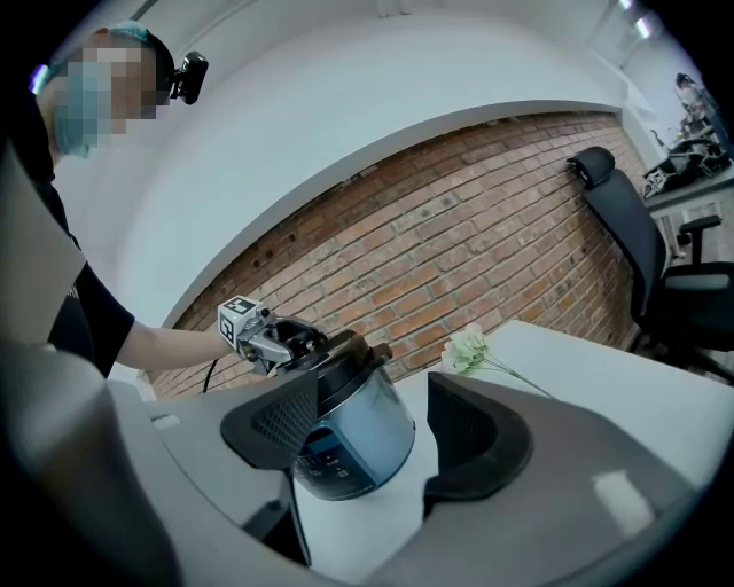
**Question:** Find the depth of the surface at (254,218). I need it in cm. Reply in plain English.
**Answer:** Looks like 46.9 cm.

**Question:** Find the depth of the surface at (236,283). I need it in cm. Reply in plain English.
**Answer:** Looks like 64.8 cm.

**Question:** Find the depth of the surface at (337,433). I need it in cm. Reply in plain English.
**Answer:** Looks like 17.2 cm.

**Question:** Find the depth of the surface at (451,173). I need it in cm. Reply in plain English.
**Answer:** Looks like 50.9 cm.

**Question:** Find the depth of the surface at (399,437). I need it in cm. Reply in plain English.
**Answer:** Looks like 22.2 cm.

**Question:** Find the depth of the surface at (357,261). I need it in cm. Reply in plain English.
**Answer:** Looks like 56.3 cm.

